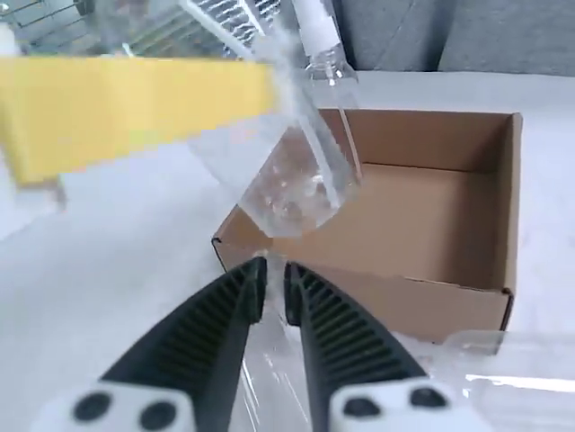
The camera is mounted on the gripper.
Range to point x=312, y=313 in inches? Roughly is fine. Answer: 4in.
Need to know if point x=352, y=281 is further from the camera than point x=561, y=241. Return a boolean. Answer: False
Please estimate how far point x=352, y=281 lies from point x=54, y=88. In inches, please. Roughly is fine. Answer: 7in.
